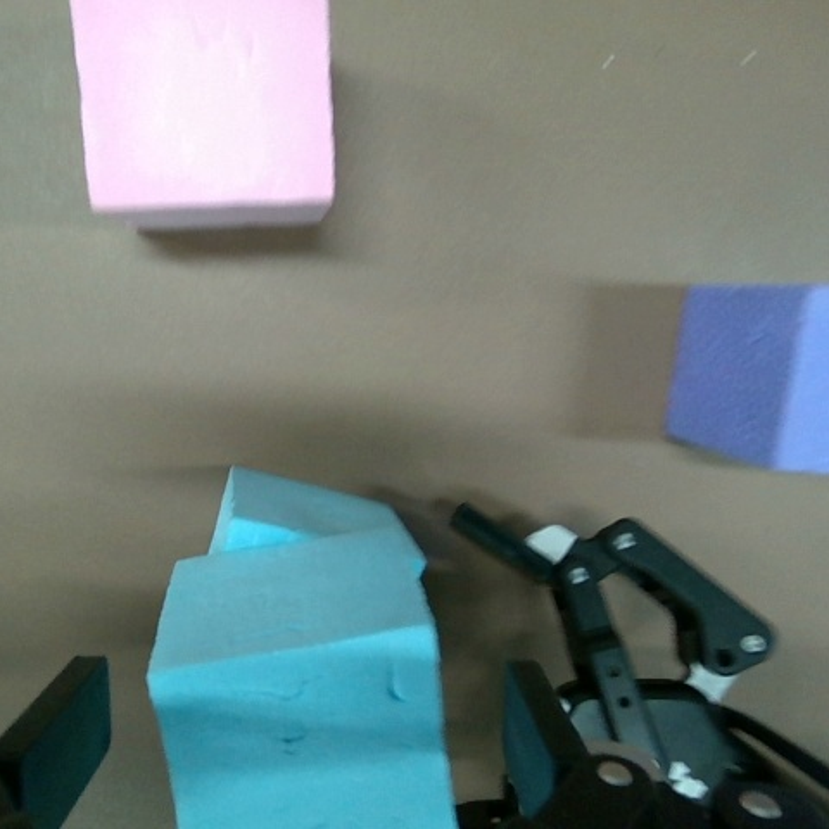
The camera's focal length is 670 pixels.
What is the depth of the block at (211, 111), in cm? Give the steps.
True size ≈ 6.1 cm
Opposite edges: (81, 116), (330, 108)
Size in the image = √((330 − 81)² + (116 − 108)²) = 249 px
Distance = focal length × true size ÷ size in the image = 670 × 6.1 ÷ 249 = 16.4 cm
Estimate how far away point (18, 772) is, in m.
0.111
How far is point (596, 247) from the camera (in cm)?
25.1
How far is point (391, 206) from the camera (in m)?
0.238
